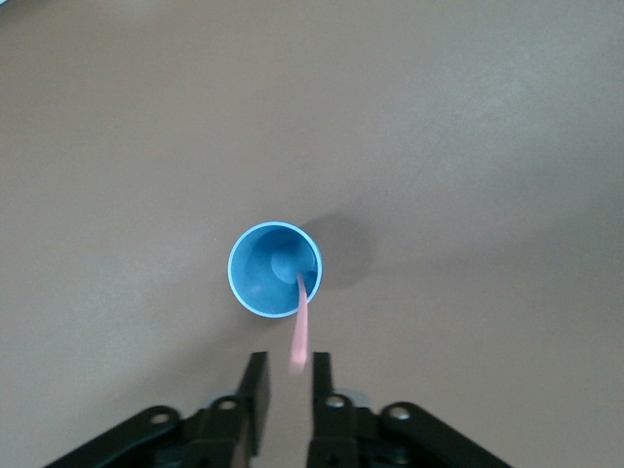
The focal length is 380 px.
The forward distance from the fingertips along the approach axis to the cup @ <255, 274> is 20.8 cm.
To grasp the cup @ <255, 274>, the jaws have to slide left.
